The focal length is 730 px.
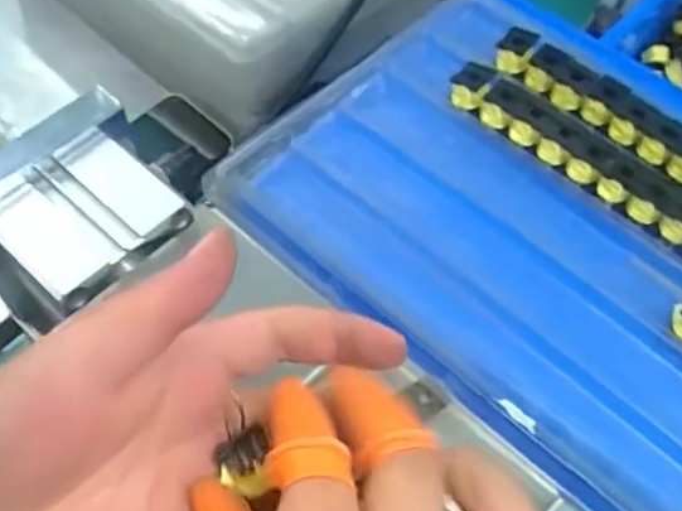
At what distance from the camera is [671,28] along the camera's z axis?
582mm

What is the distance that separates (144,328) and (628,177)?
0.255 metres

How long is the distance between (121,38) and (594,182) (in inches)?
15.46

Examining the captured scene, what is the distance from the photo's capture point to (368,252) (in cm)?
36.2

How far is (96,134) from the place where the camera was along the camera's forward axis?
0.358 m

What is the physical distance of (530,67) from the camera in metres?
0.408

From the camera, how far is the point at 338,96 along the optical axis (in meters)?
0.405

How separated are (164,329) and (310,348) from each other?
0.054 metres

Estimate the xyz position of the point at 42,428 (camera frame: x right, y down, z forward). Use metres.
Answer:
(-0.084, 0.049, 0.198)

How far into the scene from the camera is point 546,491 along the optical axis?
0.932 feet

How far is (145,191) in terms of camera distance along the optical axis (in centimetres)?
36.6

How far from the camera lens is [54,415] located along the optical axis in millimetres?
196

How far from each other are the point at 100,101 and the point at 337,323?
19.0 cm

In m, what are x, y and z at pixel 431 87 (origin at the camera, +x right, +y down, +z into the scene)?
(0.048, -0.088, 0.419)

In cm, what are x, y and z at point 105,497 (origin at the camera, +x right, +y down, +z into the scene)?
(-7.6, 7.7, 22.2)

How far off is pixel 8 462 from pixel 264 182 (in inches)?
8.14

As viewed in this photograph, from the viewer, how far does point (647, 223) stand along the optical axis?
0.364 m

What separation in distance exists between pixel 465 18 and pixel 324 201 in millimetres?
153
